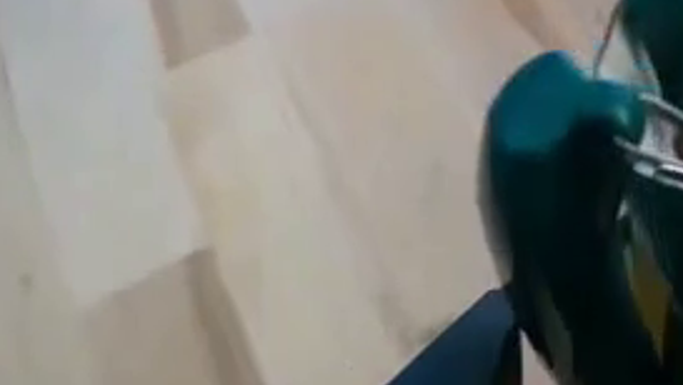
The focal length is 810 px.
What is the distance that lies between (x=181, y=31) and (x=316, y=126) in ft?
0.222

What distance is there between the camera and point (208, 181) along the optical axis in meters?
0.273

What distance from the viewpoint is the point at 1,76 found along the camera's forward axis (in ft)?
1.034

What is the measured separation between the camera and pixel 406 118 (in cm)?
26.5

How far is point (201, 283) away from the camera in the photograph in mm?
257

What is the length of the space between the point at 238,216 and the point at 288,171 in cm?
2.1

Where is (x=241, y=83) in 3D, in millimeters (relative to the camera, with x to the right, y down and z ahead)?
(-32, -37, 287)

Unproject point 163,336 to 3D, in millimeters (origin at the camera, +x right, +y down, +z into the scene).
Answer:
(-49, 42, 252)

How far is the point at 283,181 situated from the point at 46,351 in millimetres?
83

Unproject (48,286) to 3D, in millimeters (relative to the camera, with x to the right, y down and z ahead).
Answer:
(-85, 28, 270)

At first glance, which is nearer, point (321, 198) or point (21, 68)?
point (321, 198)

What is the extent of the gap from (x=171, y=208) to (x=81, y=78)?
0.219ft

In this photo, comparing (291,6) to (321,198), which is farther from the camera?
(291,6)

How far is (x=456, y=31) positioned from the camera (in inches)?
10.84

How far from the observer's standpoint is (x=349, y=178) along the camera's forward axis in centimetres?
26.0

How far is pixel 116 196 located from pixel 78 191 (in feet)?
0.043

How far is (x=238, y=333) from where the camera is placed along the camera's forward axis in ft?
0.808

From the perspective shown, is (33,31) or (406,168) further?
(33,31)

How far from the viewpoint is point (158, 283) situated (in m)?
0.261

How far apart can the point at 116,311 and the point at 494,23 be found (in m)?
0.149

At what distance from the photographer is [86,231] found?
276 millimetres
